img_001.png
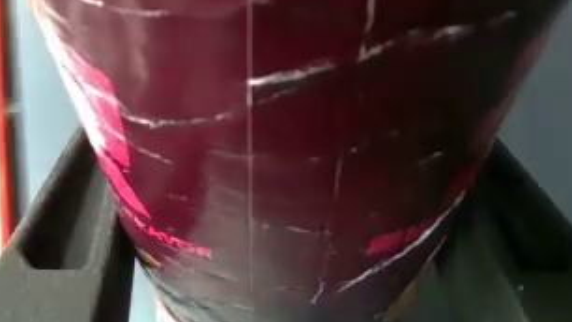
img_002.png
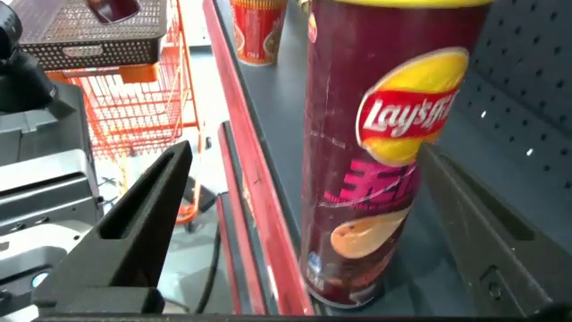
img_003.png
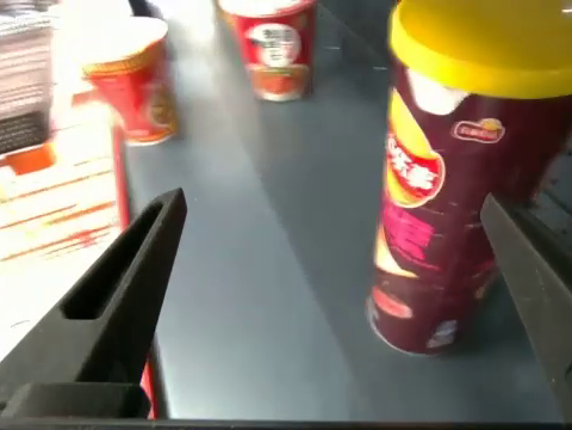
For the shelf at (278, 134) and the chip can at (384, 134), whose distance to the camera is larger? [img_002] the shelf
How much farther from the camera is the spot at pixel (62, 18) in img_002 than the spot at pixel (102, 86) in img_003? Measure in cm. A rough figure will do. 42 cm
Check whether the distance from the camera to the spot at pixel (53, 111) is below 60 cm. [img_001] yes
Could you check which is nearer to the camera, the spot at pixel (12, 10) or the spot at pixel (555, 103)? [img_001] the spot at pixel (555, 103)
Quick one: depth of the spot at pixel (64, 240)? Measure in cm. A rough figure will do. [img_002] 34 cm
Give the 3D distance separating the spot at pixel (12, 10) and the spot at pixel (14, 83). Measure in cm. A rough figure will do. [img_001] 5 cm
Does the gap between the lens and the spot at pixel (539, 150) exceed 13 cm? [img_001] yes
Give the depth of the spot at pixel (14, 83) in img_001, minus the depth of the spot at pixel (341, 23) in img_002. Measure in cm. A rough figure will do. 18 cm
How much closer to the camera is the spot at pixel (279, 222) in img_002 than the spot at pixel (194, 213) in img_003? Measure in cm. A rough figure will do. 10 cm
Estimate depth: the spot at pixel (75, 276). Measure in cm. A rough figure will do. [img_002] 7 cm
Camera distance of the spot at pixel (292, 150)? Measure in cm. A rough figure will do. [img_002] 33 cm
